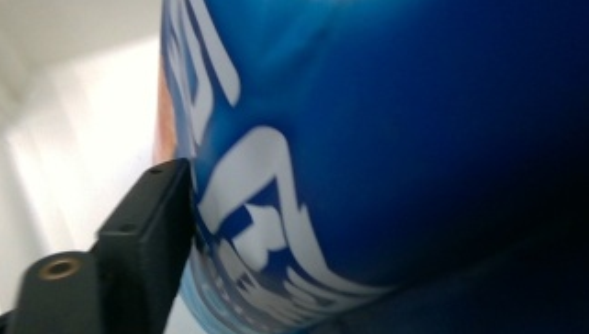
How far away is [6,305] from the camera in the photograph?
0.155 meters

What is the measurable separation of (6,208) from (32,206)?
0.012 m

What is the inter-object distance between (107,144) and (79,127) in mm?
19

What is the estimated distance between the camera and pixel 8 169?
0.195 m

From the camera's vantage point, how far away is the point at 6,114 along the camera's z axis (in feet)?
0.670

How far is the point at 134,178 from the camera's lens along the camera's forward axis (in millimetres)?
212

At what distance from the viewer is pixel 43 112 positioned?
216 mm

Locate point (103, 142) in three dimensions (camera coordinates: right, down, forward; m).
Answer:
(-0.107, -0.014, 0.217)

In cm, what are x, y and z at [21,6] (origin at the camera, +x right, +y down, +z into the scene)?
(-13.6, -8.0, 18.7)

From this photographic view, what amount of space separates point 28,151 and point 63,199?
35 mm

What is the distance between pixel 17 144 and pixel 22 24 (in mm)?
63

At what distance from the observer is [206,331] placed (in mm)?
181

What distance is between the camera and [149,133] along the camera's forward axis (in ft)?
0.739

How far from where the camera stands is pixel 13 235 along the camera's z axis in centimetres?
18.0

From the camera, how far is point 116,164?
21.3cm

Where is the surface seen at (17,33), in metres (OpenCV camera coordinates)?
(-0.145, -0.069, 0.196)

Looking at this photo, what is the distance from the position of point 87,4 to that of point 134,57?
1.71 inches

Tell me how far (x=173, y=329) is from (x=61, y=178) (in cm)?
9.8
